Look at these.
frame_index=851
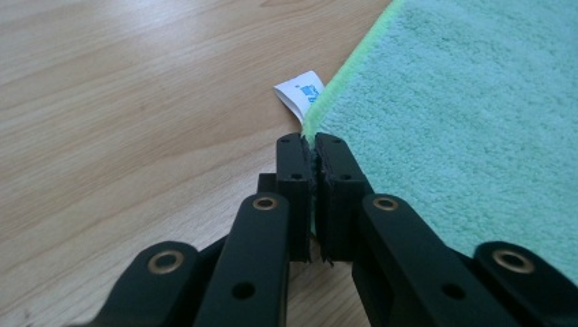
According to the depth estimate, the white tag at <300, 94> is 12.9 centimetres from the camera.
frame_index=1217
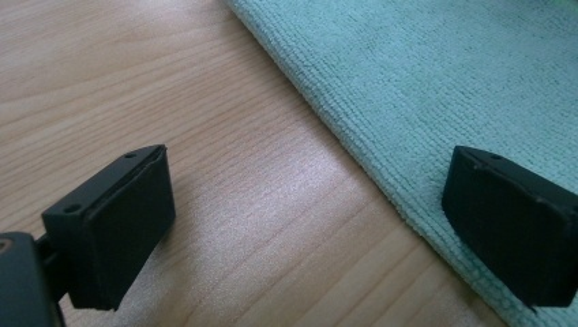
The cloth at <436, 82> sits 10.9 centimetres from the camera.
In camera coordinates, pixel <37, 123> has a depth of 10.9 centimetres.
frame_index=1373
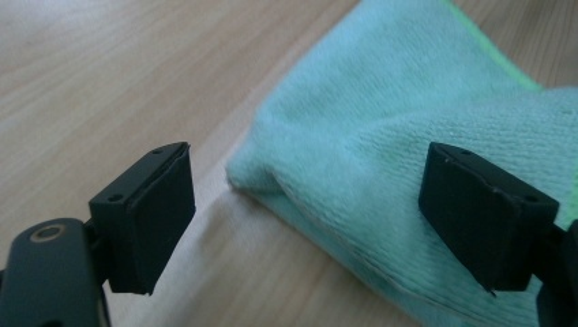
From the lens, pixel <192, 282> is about 11.4 centimetres away.
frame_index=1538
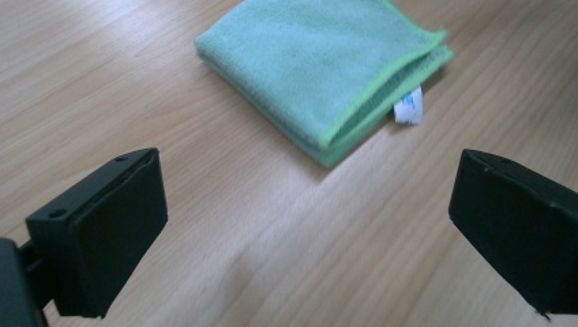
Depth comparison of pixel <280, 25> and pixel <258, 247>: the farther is pixel <280, 25>.
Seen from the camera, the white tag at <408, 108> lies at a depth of 17.6 centimetres.
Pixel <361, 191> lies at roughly 16.3 centimetres from the camera.
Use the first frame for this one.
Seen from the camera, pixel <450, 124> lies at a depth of 12.3 centimetres.
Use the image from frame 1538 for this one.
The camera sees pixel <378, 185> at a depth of 16.4 centimetres.
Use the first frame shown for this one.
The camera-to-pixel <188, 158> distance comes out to 11.2 centimetres.
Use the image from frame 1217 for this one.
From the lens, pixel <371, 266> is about 9.2 centimetres away.
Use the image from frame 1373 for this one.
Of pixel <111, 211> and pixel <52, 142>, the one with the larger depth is pixel <52, 142>.
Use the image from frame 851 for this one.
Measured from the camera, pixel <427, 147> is 11.4 centimetres away.
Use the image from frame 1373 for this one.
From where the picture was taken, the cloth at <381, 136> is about 10.0 centimetres away.
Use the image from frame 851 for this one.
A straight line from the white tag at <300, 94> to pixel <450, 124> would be 6.4 centimetres long.
